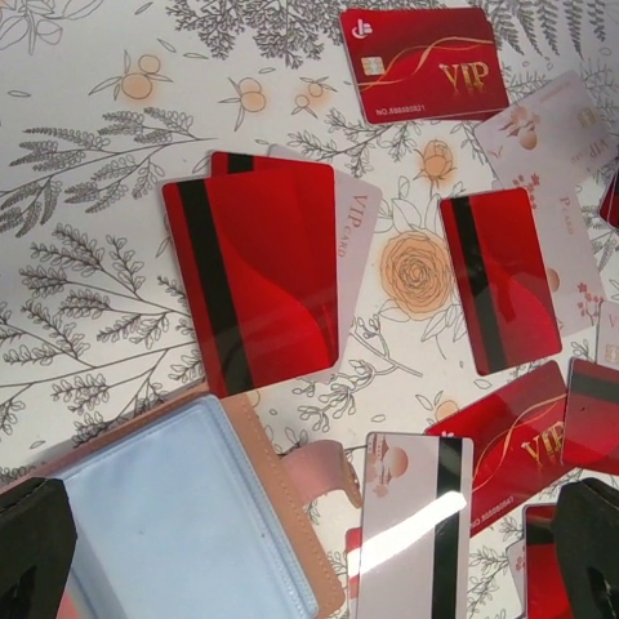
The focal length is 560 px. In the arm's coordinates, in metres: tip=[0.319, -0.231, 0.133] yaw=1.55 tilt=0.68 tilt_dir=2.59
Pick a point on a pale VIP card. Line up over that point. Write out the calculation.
Pale VIP card: at (418, 467)
Going straight down, the gripper lands at: (194, 445)
Offset right in the picture ~ 0.100 m
Offset up in the picture ~ -0.015 m
Picture right, in the arm's axes = (cos(yaw), sin(yaw)) = (cos(1.55), sin(1.55)) = (0.021, 1.000)
Picture up, in the arm's axes = (-sin(yaw), cos(yaw)) = (-1.000, 0.021)
Move = offset right * picture right + offset up * picture up = 0.100 * (0.021, 1.000) + (-0.015) * (-1.000, 0.021) = (0.017, 0.100) m
Goal = tip + move = (0.319, -0.231) + (0.017, 0.100) = (0.336, -0.131) m
Distance to move = sqrt(0.017**2 + 0.100**2) = 0.101 m
Lined up to begin with (within 0.02 m)? 0.101 >= 0.02, so no
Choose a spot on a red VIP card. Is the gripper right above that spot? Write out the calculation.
Red VIP card: at (422, 52)
Going straight down, the gripper lands at: (194, 445)
Offset right in the picture ~ 0.106 m
Offset up in the picture ~ 0.180 m
Picture right, in the arm's axes = (cos(yaw), sin(yaw)) = (cos(1.55), sin(1.55)) = (0.021, 1.000)
Picture up, in the arm's axes = (-sin(yaw), cos(yaw)) = (-1.000, 0.021)
Move = offset right * picture right + offset up * picture up = 0.106 * (0.021, 1.000) + 0.180 * (-1.000, 0.021) = (-0.178, 0.110) m
Goal = tip + move = (0.319, -0.231) + (-0.178, 0.110) = (0.141, -0.121) m
Distance to move = sqrt((-0.178)**2 + 0.110**2) = 0.209 m
Lined up (within 0.02 m)? 0.209 >= 0.02, so no
